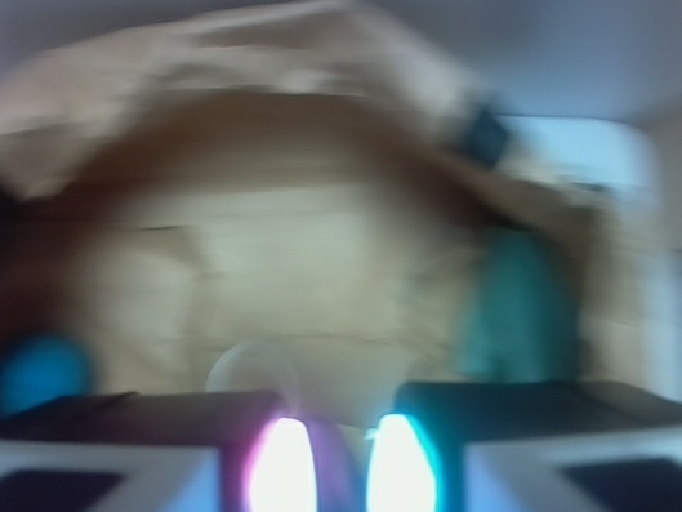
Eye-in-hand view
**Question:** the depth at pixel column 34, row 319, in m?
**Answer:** about 0.172 meters

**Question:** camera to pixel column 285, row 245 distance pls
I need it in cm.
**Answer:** about 19.7 centimeters

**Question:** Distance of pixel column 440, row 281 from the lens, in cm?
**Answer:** about 20.5 centimeters

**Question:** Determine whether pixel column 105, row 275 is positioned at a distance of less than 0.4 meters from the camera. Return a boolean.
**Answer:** true

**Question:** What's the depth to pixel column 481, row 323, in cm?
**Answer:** about 20.4 centimeters

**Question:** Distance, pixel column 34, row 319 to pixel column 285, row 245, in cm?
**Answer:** about 11.3 centimeters

